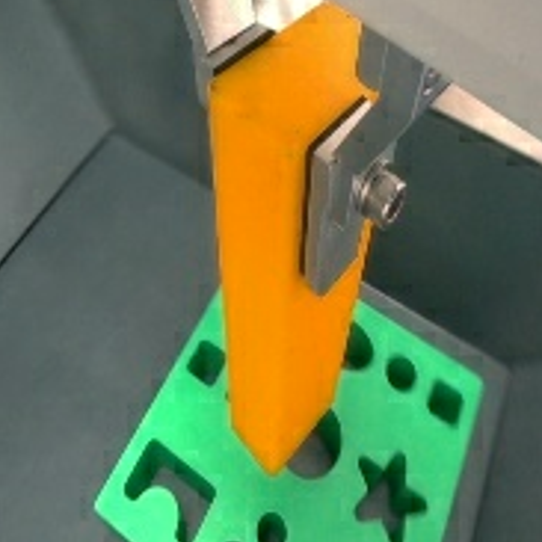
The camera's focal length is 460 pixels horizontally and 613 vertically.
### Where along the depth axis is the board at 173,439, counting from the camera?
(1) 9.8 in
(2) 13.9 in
(2)

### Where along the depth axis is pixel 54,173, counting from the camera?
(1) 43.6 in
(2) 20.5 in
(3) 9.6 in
(2)

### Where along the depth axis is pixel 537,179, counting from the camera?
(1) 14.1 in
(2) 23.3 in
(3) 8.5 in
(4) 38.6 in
(1)

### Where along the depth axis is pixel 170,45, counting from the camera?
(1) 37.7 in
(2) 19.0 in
(2)

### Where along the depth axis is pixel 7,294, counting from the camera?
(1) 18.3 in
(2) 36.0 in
(1)

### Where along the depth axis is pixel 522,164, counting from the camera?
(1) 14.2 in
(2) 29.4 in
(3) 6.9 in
(1)

